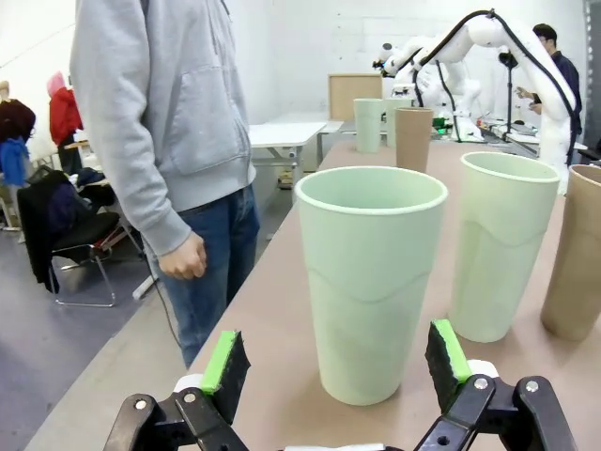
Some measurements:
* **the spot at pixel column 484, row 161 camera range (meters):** 0.28
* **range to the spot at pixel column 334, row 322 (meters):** 0.20
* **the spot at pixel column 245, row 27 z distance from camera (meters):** 2.55
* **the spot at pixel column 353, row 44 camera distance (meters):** 3.26
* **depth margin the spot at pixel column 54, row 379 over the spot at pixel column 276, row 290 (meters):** 0.85
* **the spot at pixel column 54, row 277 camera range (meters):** 1.78
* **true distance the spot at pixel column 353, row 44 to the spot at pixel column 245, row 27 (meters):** 1.28
